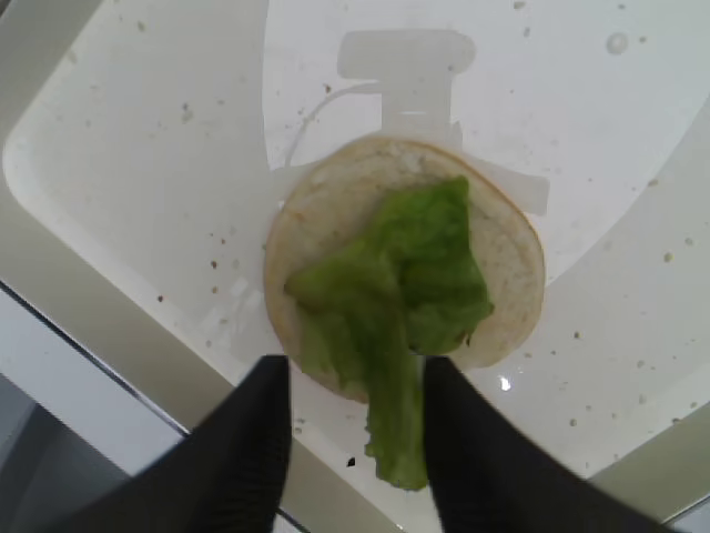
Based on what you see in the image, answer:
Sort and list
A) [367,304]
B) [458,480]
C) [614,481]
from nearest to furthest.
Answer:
[458,480]
[367,304]
[614,481]

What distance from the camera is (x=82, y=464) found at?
0.389 metres

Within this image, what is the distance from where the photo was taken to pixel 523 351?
7.50 inches

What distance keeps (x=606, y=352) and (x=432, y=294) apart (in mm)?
72

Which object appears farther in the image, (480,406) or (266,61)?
(266,61)

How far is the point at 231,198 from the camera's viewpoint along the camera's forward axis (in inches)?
7.16

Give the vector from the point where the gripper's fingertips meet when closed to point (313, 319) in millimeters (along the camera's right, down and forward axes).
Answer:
(-14, -11, 50)

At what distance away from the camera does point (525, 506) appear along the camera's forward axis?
66 mm

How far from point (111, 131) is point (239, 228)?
0.051m

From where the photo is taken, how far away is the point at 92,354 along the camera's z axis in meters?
0.179

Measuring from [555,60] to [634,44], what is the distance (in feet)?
0.071

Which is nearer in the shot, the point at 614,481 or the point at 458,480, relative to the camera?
the point at 458,480

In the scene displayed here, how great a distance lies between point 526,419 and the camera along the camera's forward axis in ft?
0.656

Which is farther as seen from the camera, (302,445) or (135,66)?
(302,445)

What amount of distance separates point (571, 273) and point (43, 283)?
0.573ft

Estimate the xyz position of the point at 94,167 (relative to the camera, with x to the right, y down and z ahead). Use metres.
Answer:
(-0.089, -0.028, 0.184)

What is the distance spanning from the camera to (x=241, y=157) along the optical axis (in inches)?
6.96

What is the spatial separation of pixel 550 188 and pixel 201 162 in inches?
4.44

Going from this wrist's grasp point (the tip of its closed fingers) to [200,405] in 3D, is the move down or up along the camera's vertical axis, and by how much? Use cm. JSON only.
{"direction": "down", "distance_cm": 2.2}

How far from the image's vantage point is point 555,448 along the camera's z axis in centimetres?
20.3

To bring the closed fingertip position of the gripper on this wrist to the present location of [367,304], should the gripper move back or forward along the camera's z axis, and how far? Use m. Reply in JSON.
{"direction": "forward", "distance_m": 0.039}

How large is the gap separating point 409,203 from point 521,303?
49mm

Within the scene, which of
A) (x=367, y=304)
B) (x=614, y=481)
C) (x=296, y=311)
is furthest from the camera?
(x=614, y=481)

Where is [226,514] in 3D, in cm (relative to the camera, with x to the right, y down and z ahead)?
(-1.7, 3.4, 7.1)

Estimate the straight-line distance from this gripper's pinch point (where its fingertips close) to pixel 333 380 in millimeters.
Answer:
61

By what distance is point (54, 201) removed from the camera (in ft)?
0.622

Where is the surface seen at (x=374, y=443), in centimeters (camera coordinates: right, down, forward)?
(0.5, 6.0, 16.9)
